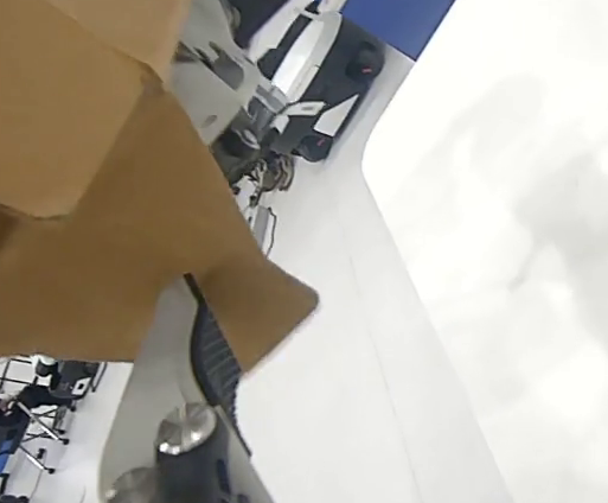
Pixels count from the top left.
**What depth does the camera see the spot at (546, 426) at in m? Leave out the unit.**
0.307

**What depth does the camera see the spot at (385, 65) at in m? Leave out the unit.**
2.614

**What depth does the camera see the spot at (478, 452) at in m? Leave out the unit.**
1.316

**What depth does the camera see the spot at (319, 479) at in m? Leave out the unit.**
1.884

